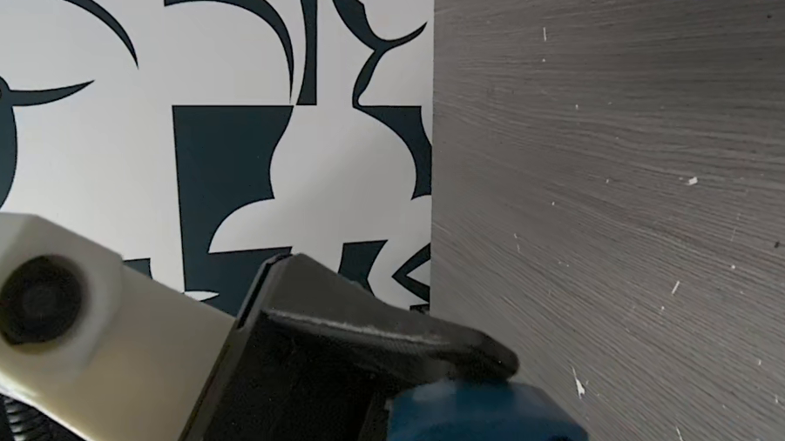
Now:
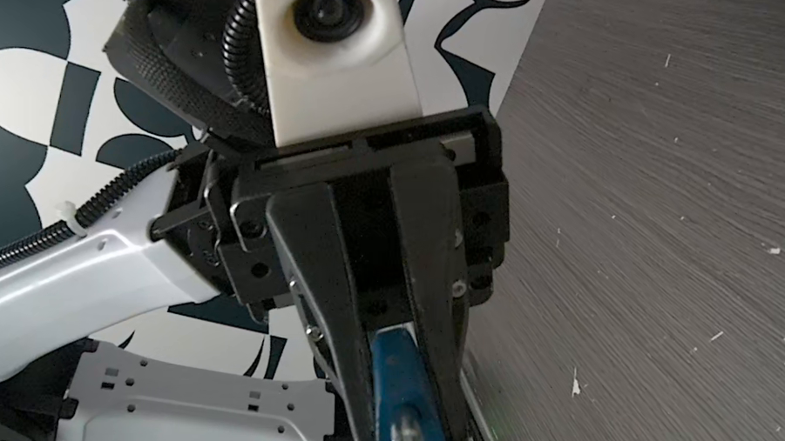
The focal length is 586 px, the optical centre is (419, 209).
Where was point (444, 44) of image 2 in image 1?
[361, 100]
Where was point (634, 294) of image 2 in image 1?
[595, 273]
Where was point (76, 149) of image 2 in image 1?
hidden
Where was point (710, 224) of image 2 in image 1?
[632, 178]
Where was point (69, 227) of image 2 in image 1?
moved
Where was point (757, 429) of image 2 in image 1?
[742, 370]
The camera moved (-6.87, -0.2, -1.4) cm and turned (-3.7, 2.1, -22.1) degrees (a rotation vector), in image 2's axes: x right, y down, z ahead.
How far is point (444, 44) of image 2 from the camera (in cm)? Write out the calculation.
Match in image 1: (361, 100)
Lens distortion: small, but non-square pixels can throw off triangulation
Estimated depth ≈ 73.4 cm
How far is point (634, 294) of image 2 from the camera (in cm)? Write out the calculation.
Match in image 1: (595, 273)
Lens distortion: small
Without the rotation = (595, 273) rotated by (3.7, -2.1, 22.1) degrees = (542, 292)
Parallax in x = 542 - 634 = -92 px
Pixels from centre = 542 - 419 = 123 px
Depth = (focal length · move right - pixels from centre · move ahead) / parallax = (586 · (-6.87) - 123 · (-1.4)) / (-92) = (-4025.82 - (-172.2)) / (-92) = -3853.62 / (-92) = 41.9 cm
